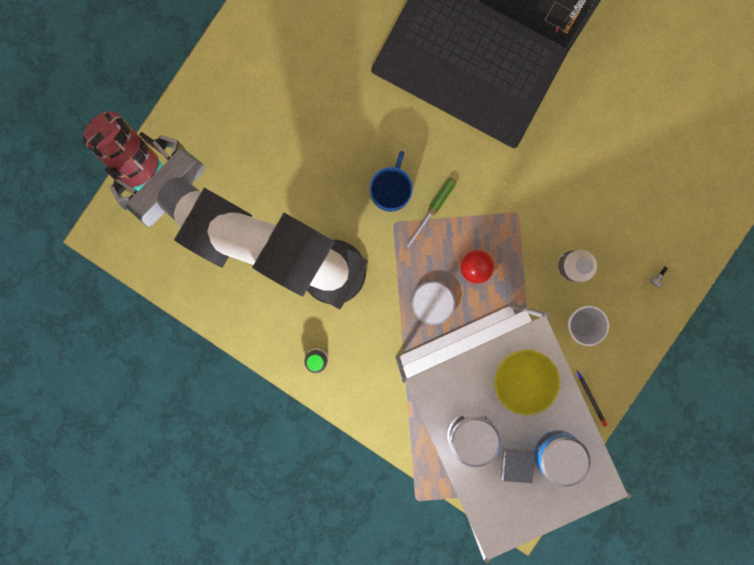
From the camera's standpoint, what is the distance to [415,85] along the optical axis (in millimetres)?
3177

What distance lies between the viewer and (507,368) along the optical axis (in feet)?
8.34

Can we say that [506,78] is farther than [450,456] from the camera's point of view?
Yes

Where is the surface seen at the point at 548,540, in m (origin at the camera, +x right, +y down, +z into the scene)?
(0.420, 0.632, 4.032)

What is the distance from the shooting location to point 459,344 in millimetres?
2864

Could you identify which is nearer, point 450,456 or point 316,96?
point 450,456

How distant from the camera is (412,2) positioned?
3.17m

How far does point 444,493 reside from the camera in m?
3.20

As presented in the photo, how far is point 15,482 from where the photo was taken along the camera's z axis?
4.03m

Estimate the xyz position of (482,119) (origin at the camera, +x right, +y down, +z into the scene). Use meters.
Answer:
(0.204, -0.314, 3.178)

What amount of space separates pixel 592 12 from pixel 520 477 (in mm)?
976

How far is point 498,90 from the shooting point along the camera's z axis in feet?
10.43

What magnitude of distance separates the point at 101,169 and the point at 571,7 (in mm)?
1429

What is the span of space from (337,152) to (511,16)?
42.4 cm

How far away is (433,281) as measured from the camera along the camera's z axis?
10.370 ft

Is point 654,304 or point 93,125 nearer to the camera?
point 93,125

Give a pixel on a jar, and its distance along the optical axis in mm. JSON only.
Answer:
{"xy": [121, 149], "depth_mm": 2948}

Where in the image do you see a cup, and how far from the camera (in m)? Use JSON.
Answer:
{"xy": [588, 326], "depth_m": 3.191}

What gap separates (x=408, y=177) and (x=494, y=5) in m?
0.38
